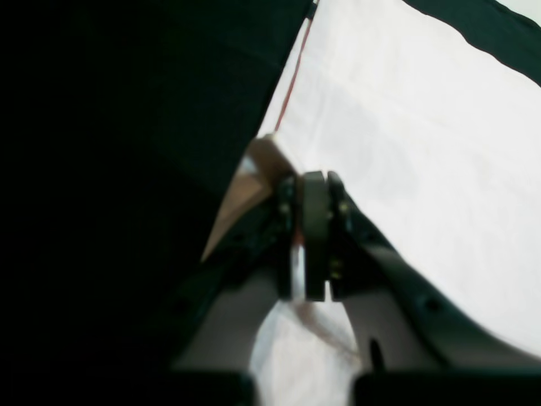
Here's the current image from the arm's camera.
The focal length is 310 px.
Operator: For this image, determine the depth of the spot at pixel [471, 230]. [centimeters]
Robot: 18.5
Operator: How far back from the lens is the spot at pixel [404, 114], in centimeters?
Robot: 21.1
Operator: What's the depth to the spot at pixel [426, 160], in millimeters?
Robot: 198
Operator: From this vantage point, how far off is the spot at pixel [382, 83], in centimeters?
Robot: 22.0
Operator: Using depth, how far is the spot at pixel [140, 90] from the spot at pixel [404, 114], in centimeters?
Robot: 17.0
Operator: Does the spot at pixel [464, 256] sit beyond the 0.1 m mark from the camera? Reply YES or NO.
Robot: YES
